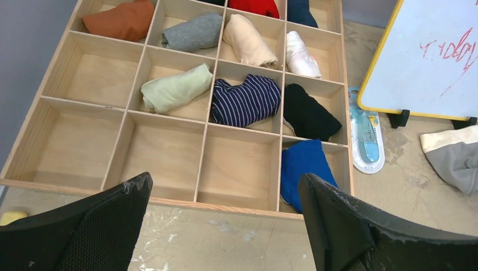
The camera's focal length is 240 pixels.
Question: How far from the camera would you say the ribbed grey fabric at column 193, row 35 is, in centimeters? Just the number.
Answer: 38.5

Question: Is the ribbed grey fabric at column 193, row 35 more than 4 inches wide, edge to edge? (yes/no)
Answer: no

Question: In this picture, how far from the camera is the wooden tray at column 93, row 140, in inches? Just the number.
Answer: 13.6

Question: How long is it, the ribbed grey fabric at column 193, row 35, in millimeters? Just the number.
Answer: 98

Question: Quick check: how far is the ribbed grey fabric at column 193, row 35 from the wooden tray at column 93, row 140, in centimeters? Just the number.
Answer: 21.9

